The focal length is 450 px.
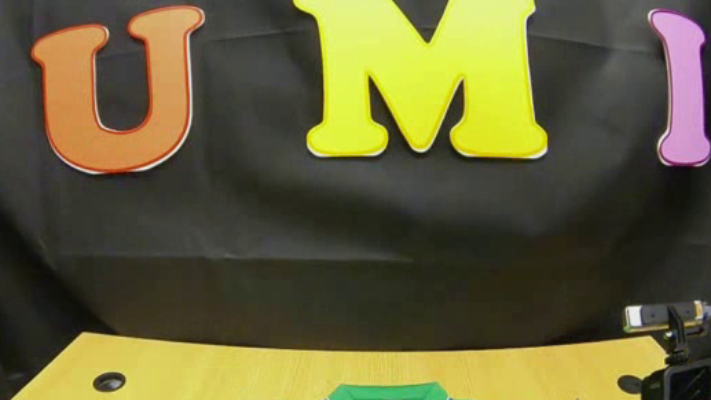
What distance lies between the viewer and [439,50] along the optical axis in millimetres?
576

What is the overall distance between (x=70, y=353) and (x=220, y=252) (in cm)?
33.9

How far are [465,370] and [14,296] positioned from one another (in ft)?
2.674

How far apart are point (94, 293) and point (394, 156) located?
54.6 centimetres

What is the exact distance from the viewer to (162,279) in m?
0.625

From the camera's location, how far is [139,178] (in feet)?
1.960

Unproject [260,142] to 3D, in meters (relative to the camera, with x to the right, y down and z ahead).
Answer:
(-0.127, -0.092, 0.593)

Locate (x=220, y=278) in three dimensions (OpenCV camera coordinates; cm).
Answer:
(-20.1, 13.3, 62.6)

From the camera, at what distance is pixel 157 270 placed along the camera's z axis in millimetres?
620

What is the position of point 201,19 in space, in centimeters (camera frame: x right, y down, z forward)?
(-20.3, -30.7, 56.8)

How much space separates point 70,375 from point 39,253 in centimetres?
25.1

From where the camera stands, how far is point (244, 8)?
0.568 meters

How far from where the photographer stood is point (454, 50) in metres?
0.576

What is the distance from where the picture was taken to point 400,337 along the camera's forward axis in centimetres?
65.4

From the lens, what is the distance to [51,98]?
0.573 meters

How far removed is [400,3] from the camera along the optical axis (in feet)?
1.860

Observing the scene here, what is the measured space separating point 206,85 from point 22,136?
1.122 feet

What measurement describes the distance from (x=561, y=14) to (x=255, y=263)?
0.645m
